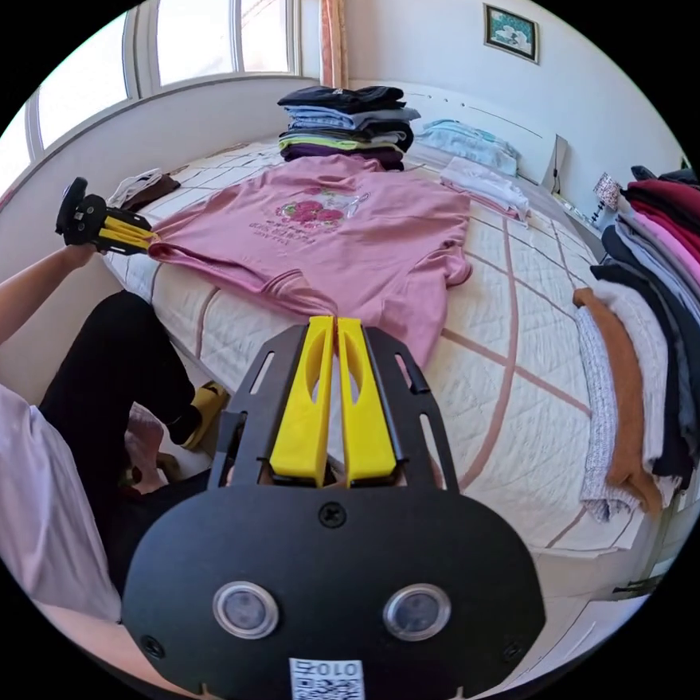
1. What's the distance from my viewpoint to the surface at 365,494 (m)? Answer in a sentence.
The surface at 365,494 sits 0.049 metres from the camera.
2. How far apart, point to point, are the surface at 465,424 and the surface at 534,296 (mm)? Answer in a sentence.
The distance of the surface at 465,424 from the surface at 534,296 is about 276 millimetres.
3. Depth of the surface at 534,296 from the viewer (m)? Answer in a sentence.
The surface at 534,296 is at a depth of 0.298 metres.
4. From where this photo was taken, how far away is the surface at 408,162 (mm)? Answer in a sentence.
The surface at 408,162 lies at roughly 694 millimetres from the camera.
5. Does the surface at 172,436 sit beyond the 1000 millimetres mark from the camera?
No
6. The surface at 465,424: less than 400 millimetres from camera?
Yes
